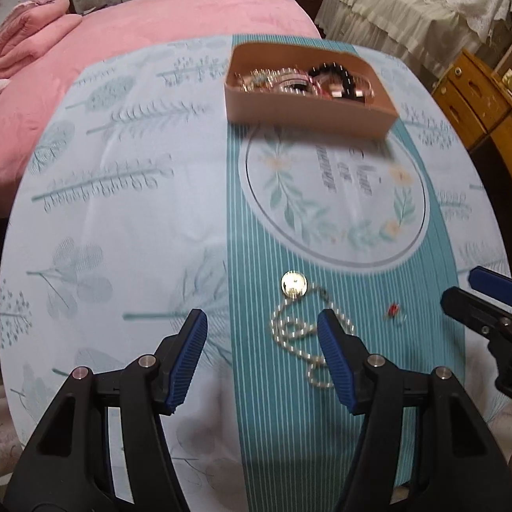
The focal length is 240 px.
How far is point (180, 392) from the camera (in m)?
0.072
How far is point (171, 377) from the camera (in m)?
0.069
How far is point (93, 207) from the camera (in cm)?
18.8
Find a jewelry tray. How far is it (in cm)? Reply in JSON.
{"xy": [368, 119], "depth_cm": 20.6}
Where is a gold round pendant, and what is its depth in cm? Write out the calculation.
Position in the image: (292, 283)
Endpoints: (294, 271), (294, 299)
Size in the image = 299 − 271 = 28 px
Actual size ≈ 2.1 cm
Distance = focal length × actual size / size in the image = 240 × 2.1 / 28 = 18.0 cm
